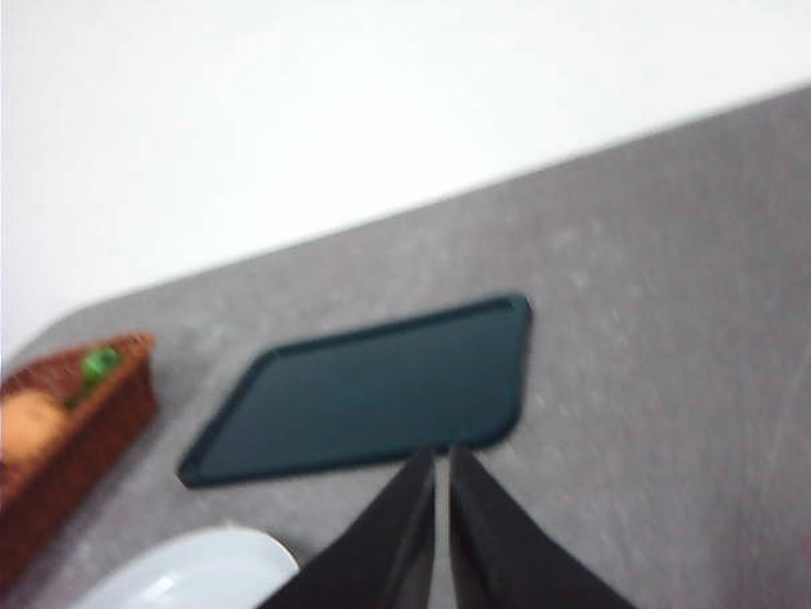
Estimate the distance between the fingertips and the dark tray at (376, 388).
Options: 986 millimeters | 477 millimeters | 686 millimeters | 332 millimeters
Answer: 332 millimeters
